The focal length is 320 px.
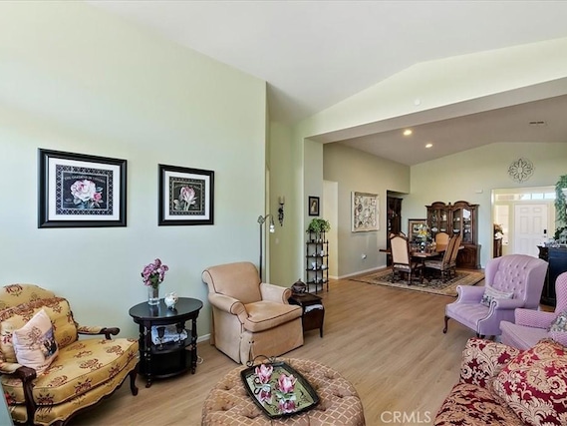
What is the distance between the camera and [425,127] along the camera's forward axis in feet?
21.7

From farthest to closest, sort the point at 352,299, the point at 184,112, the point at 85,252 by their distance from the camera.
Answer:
the point at 352,299, the point at 184,112, the point at 85,252

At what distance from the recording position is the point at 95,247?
2978mm

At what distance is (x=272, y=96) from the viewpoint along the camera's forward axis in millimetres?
4797

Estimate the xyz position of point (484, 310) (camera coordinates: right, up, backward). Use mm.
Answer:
(2241, -1086, -3433)

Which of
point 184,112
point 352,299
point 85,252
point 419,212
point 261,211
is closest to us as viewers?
point 85,252

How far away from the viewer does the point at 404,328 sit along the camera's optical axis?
13.4 ft

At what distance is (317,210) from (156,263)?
3.73 meters

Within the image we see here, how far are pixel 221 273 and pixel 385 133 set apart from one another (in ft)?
16.2

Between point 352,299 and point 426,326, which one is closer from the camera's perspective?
point 426,326

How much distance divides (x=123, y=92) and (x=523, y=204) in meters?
9.88

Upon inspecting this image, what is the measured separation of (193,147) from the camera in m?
3.68

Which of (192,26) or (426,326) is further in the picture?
(426,326)

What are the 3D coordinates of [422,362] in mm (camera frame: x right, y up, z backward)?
(1392, -1499, -3124)

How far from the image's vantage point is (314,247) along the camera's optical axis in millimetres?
6178

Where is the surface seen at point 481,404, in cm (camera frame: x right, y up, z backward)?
(104, -100, -161)

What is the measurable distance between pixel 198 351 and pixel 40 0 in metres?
3.52

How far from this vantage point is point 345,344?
360cm

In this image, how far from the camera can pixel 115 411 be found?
2.43m

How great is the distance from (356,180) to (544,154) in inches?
184

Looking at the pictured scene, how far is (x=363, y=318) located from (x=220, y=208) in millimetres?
2553

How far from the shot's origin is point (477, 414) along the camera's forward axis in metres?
1.53

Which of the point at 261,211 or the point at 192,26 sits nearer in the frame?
the point at 192,26
